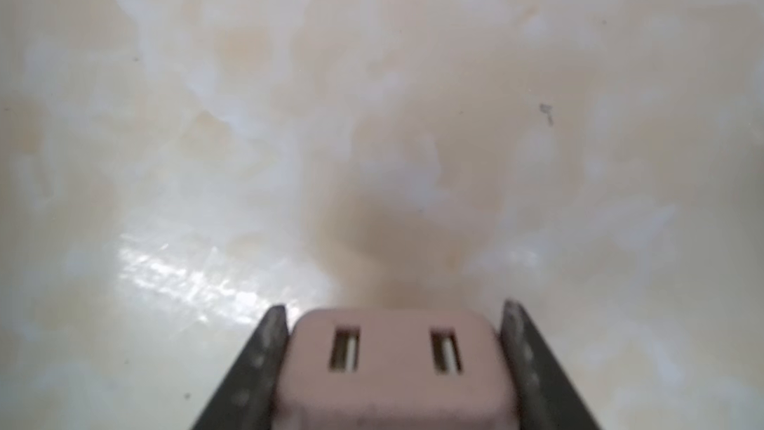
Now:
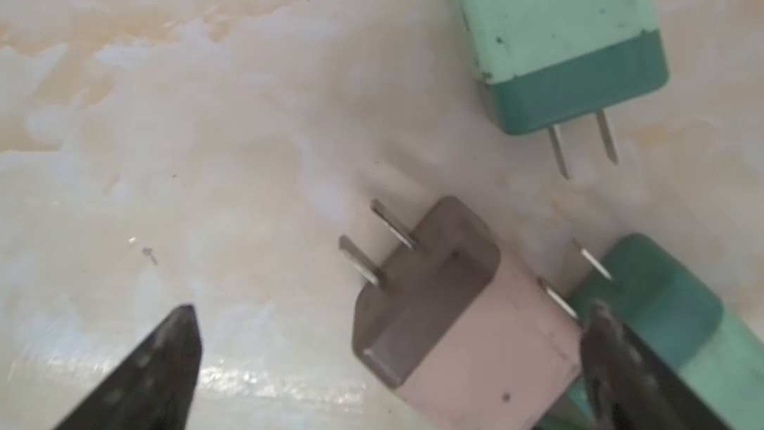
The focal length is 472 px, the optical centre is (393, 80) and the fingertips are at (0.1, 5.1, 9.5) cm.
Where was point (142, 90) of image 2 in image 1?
out of view
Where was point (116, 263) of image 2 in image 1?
[503, 114]
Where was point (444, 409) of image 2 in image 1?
out of view
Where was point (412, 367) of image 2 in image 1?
out of view
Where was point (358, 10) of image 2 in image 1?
out of view
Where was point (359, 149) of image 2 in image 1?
out of view
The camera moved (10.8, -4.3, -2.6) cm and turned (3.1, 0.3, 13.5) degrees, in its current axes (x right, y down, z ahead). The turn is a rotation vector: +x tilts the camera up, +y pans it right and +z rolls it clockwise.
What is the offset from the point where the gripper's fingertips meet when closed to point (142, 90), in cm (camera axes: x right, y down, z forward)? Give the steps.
In image 1: out of view, so can't triangulate
Depth ≈ 13.5 cm
Right of the camera = (x - centre x) × depth / focal length = (142 - 393) × 13.5 / 472 = -7.2 cm
Down from the camera = (y - centre y) × depth / focal length = (90 - 80) × 13.5 / 472 = 0.3 cm
From the fingertips = (right, down, depth) - fingertips = (-7.2, 0.3, 13.5) - (0.1, 5.1, 9.5) = (-7.3, -4.8, 4.0) cm
Between the fingers? no
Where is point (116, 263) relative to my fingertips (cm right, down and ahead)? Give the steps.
In image 1: (503, 114)
Lens distortion: small
Without the rotation = (503, 114) rotated by (-3.1, -0.3, -13.5) degrees = (509, 113)
Disparity in x = 509 - 116 = 393 px
Pixels from centre = 509 - 393 = 116 px
Depth = (focal length × move right - pixels from centre × move ahead) / disparity = (472 × 10.8 - 116 × (-2.6)) / 393 = (5097.6 - (-301.6)) / 393 = 5399.2 / 393 = 13.7 cm
Right of the camera ≈ -8.1 cm
Down from the camera ≈ 5.0 cm
From the fingertips = (right, down, depth) - fingertips = (-8.1, 5.0, 13.7) - (0.1, 5.1, 9.5) = (-8.2, -0.1, 4.2) cm
Between the fingers? no
